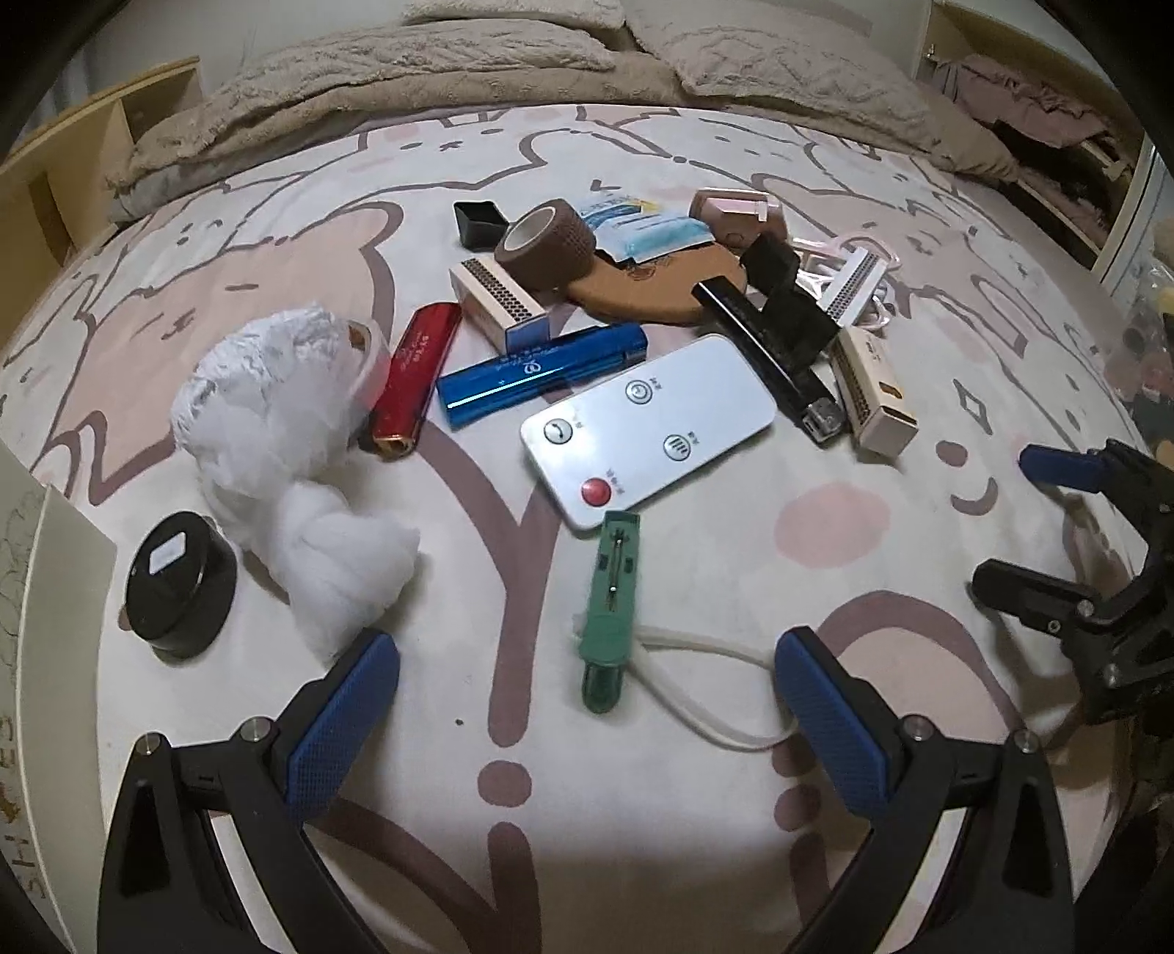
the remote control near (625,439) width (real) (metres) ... 0.04
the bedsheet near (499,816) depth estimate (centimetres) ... 9
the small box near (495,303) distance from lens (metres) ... 0.16
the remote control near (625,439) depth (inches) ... 5
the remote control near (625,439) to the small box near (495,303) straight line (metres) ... 0.08
